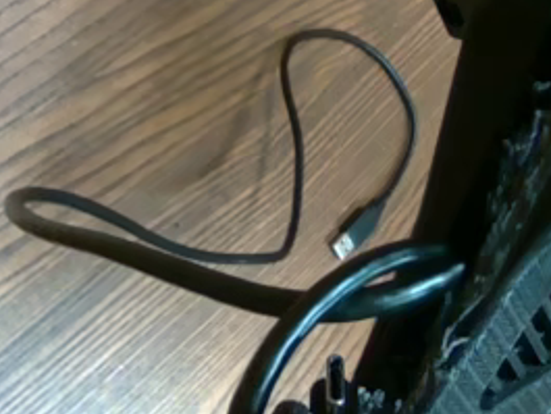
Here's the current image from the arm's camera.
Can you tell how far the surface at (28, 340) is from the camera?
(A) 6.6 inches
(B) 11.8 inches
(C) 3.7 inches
(B) 11.8 inches
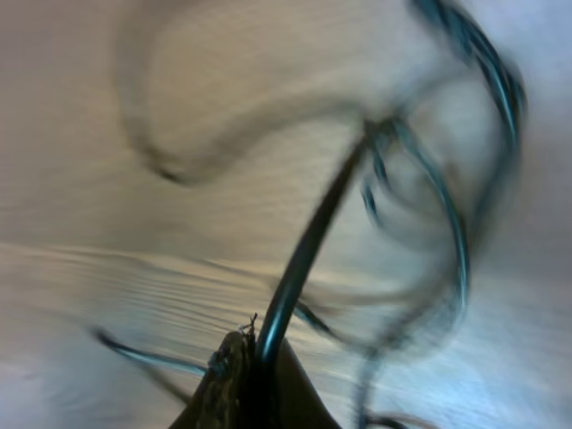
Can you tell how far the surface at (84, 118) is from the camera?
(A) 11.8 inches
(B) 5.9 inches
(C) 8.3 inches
(A) 11.8 inches
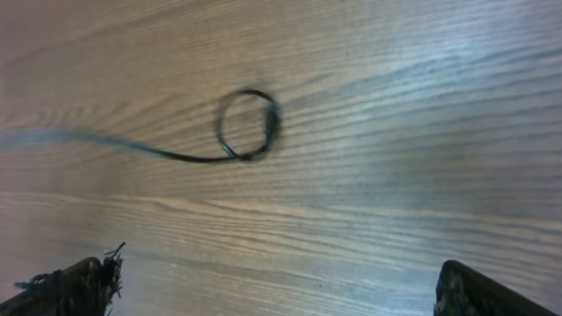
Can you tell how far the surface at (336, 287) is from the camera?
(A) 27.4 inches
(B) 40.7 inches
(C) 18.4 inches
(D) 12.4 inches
(D) 12.4 inches
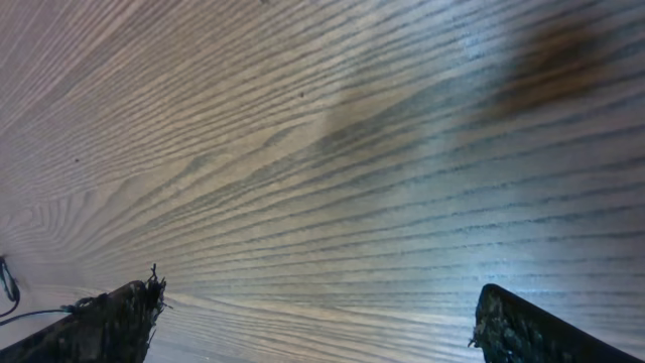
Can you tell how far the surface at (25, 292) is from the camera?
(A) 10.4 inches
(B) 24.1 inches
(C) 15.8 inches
(B) 24.1 inches
